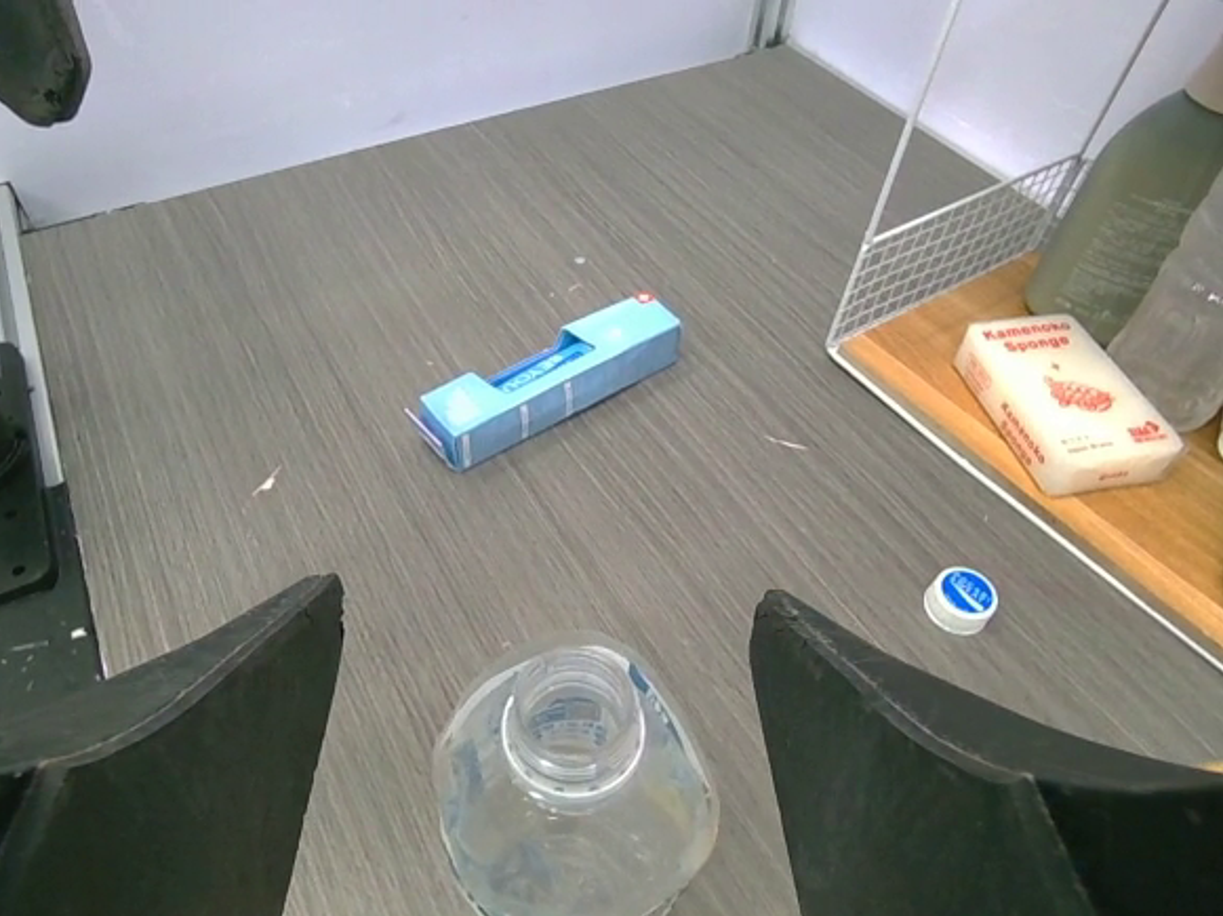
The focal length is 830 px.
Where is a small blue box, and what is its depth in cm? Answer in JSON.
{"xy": [472, 420], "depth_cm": 44.1}
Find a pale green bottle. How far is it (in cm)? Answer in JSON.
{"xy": [1146, 184], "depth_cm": 43.3}
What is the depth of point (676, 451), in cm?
46.8
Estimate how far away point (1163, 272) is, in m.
0.426
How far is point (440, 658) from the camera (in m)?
0.388
